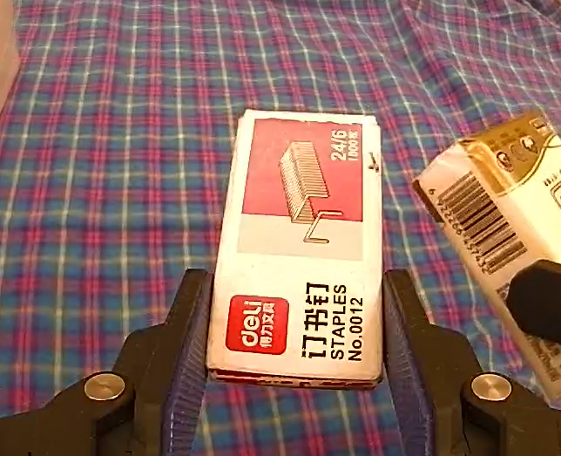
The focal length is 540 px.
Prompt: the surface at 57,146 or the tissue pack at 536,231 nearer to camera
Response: The tissue pack at 536,231

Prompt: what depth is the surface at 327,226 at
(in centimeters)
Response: 12.3 cm

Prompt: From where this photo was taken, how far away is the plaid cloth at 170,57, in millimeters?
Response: 331 mm

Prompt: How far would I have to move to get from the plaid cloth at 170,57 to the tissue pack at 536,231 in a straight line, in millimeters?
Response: 273 mm

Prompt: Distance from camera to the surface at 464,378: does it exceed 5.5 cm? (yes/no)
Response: Yes

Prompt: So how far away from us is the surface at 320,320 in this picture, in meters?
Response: 0.113 m

